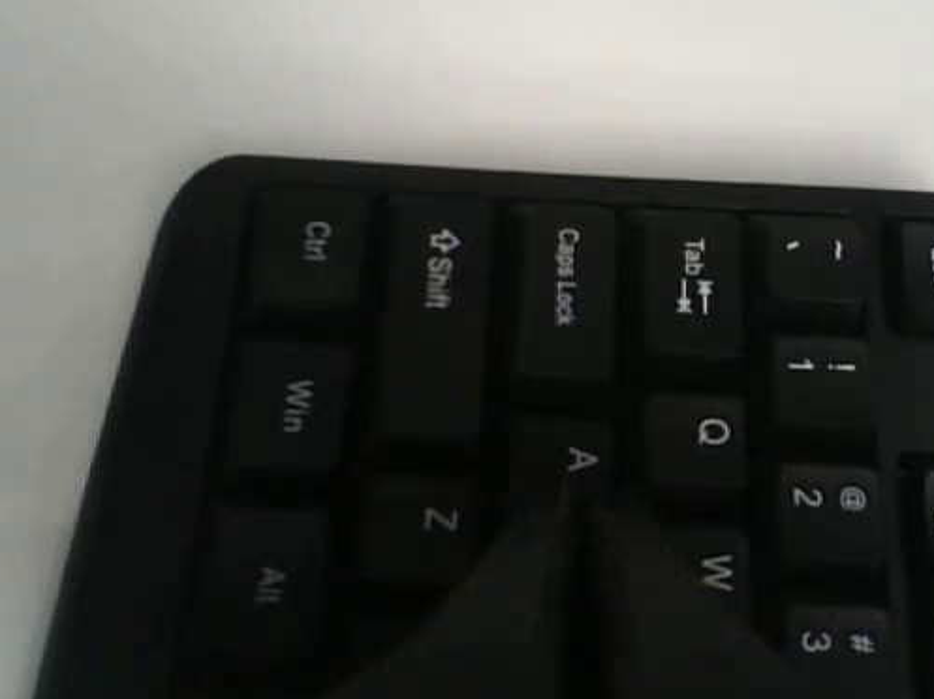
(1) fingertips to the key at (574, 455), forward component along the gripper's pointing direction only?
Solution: ~15mm.
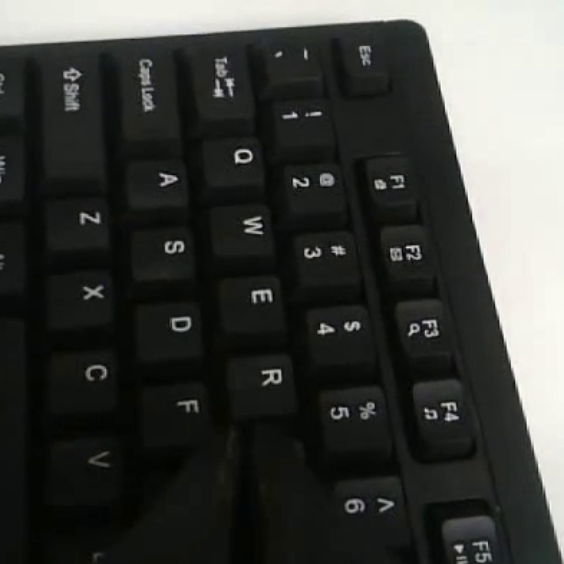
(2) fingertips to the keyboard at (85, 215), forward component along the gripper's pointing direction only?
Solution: ~63mm.
